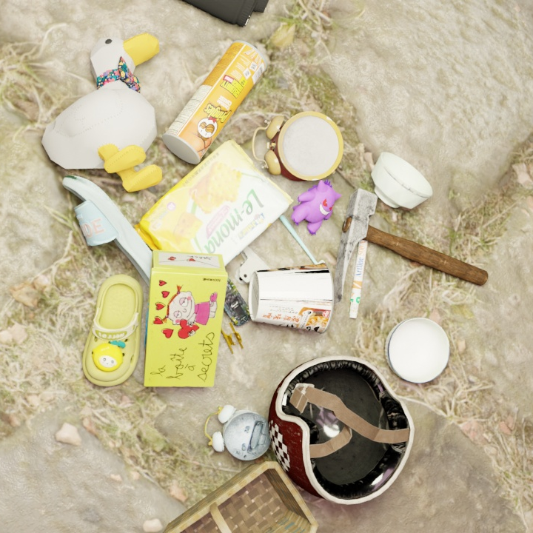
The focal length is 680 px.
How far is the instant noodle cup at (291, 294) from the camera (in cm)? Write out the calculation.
Edge pixels: (248, 299), (334, 299)
True size ≈ 14.7 cm
Size in the image = 334 - 248 = 86 px
Depth = focal length × true size / size in the image = 680 × 14.7 / 86 = 116.2 cm
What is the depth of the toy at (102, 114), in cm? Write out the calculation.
Edge pixels: (131, 37), (131, 192)
True size ≈ 25.6 cm
Size in the image = 192 - 37 = 155 px
Depth = focal length × true size / size in the image = 680 × 25.6 / 155 = 112.3 cm
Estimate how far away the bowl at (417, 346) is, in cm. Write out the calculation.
Edge pixels: (417, 317), (417, 383)
True size ≈ 12.0 cm
Size in the image = 383 - 317 = 66 px
Depth = focal length × true size / size in the image = 680 × 12.0 / 66 = 123.6 cm
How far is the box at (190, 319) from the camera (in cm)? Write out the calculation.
Edge pixels: (190, 253), (181, 387)
True size ≈ 21.8 cm
Size in the image = √((190 - 181)² + (387 - 253)²) = 134 px
Depth = focal length × true size / size in the image = 680 × 21.8 / 134 = 110.6 cm
